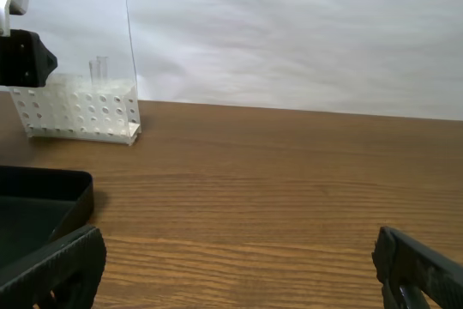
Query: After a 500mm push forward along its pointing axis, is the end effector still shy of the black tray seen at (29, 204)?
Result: No.
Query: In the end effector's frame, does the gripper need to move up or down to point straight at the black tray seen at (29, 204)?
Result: Down.
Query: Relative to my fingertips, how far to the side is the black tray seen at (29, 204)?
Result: Left by 256mm.
